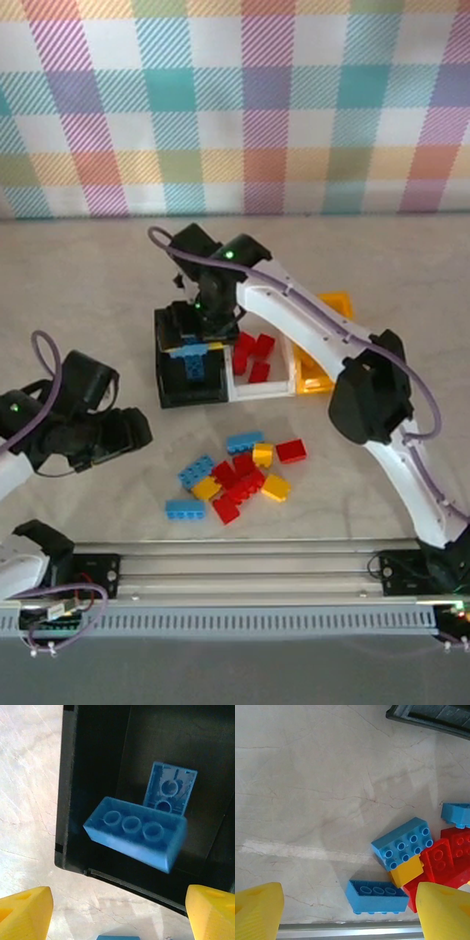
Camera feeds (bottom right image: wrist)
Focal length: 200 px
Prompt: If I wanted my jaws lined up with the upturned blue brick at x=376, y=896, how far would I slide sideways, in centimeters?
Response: 2.9 cm to the right

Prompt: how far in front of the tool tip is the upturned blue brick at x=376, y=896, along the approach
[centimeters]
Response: 8.6 cm

